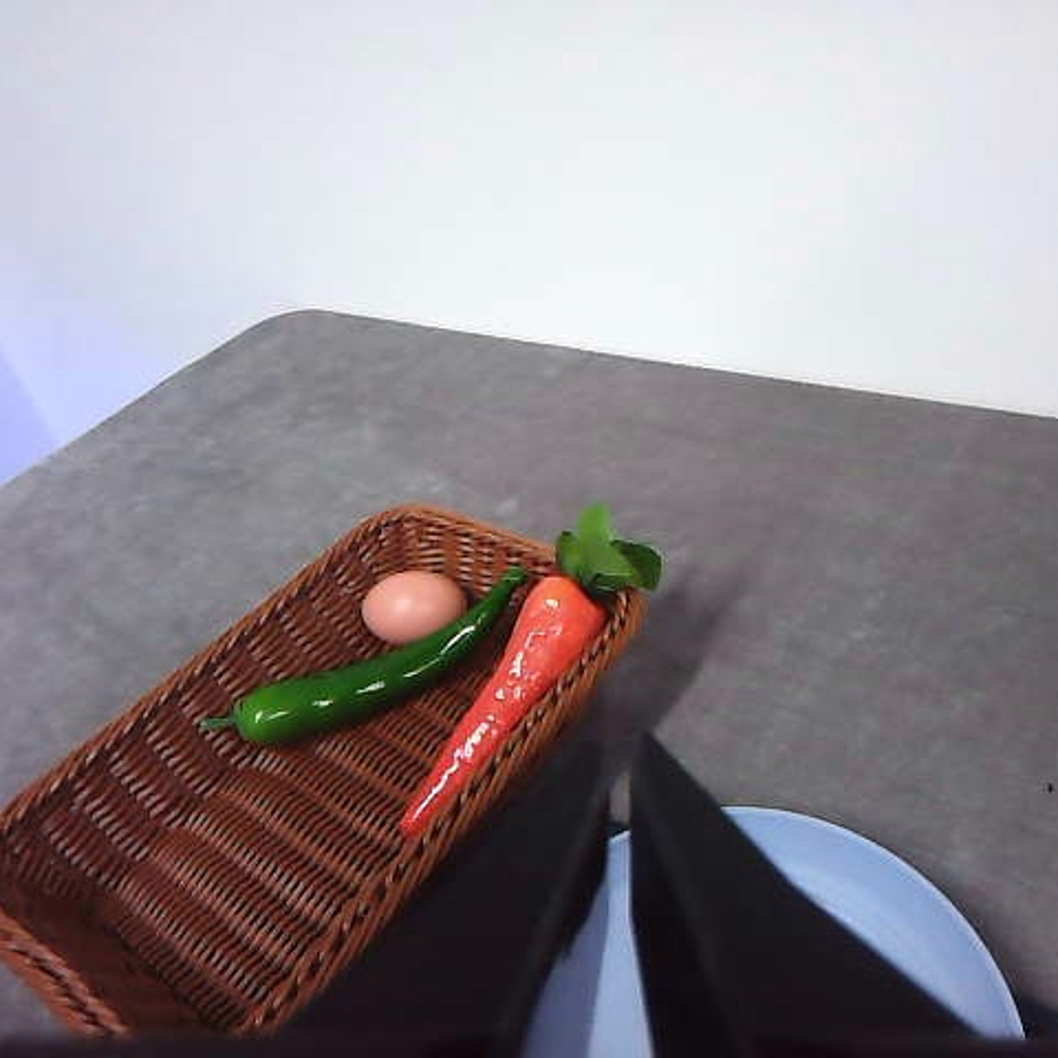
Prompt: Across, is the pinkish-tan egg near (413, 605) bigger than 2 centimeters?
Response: yes

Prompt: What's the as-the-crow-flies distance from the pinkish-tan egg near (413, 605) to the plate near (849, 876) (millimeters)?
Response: Straight line: 260 millimeters.

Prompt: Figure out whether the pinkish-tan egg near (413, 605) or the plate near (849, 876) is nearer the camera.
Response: The plate is the nearer one.

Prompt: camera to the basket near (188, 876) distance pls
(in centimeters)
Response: Roughly 46.3 centimeters.

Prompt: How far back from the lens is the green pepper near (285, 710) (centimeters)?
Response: The green pepper near (285, 710) sits about 49.3 centimeters away.

